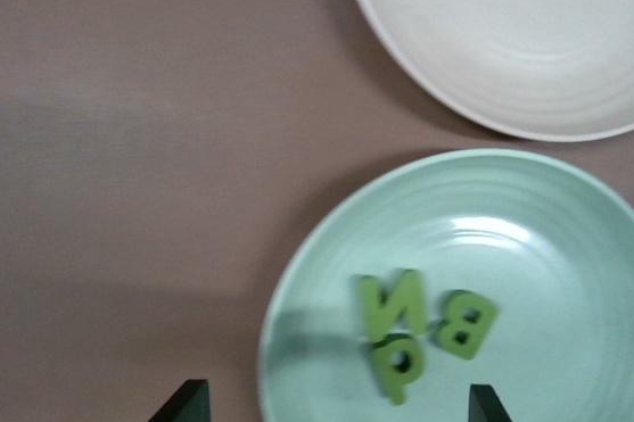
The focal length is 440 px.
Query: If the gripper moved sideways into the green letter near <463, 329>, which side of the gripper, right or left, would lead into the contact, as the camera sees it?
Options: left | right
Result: right
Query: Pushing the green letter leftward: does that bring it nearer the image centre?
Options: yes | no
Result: yes
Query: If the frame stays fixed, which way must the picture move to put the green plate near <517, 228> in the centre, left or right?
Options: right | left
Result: left
